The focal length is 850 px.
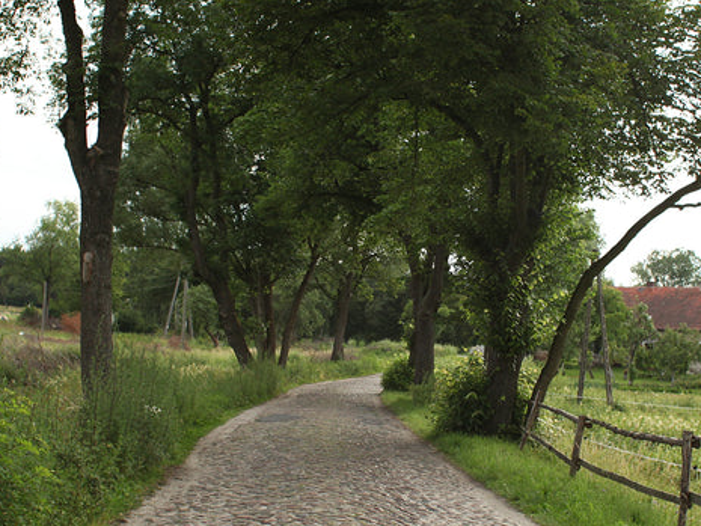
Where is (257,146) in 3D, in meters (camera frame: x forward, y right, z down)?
(26.00, -2.78, -3.50)

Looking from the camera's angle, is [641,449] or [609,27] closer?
[609,27]

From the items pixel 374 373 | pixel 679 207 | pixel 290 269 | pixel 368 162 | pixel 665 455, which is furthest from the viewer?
pixel 374 373

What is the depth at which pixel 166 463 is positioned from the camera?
39.3 feet

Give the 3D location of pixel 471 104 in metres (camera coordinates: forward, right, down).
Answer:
(14.56, 2.09, -2.71)

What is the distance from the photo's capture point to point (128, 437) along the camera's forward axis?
10880mm

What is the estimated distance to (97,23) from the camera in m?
15.6

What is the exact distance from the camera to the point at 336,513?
360 inches

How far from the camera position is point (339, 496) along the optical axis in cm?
1014

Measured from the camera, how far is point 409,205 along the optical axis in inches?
727

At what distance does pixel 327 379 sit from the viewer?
4034 cm

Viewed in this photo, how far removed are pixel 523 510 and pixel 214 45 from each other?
14.7m

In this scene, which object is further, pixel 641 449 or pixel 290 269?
pixel 290 269

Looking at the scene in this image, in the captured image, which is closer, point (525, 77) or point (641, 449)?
point (525, 77)

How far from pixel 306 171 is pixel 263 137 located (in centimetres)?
158

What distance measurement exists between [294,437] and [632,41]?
29.4 feet

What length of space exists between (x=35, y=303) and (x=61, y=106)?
60826mm

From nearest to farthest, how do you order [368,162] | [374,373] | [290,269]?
[368,162] < [290,269] < [374,373]

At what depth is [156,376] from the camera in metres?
13.1

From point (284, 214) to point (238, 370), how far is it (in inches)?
185

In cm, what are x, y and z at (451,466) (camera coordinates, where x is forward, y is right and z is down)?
(1335, 160, 320)

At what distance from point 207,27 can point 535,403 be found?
1137 centimetres

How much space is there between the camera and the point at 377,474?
39.5 ft
